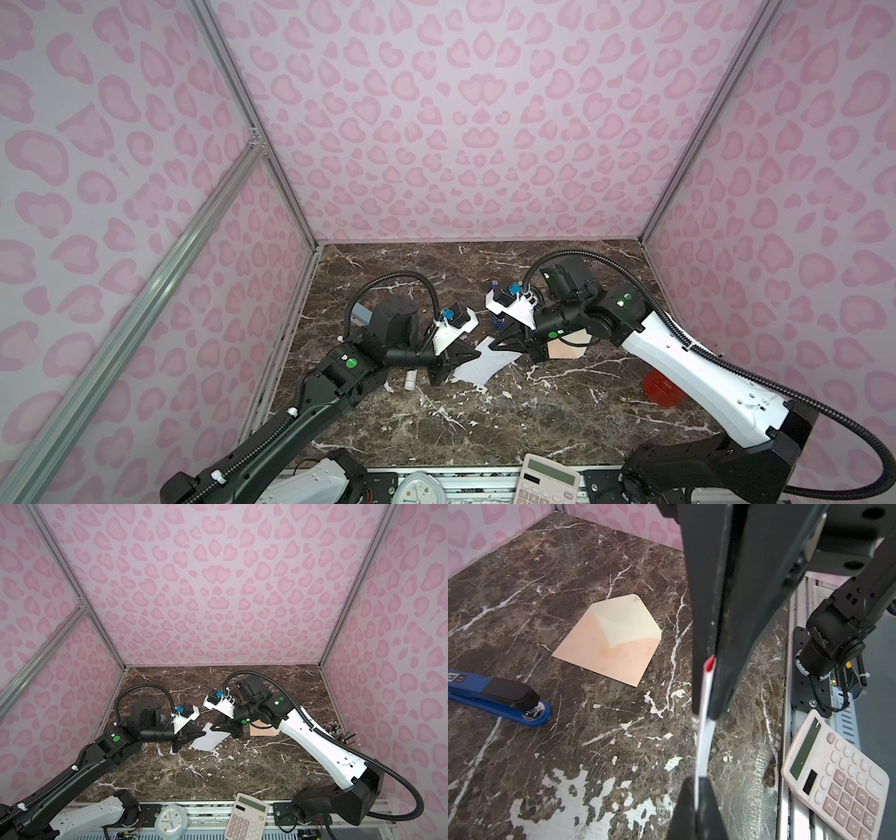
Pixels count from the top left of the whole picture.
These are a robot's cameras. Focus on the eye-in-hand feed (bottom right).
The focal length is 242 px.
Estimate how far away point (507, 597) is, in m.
0.487
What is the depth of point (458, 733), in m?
0.332
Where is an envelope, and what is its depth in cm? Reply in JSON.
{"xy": [607, 646], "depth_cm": 45.0}
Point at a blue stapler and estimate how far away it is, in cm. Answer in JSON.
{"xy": [493, 697], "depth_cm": 31.5}
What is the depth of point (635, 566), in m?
0.606
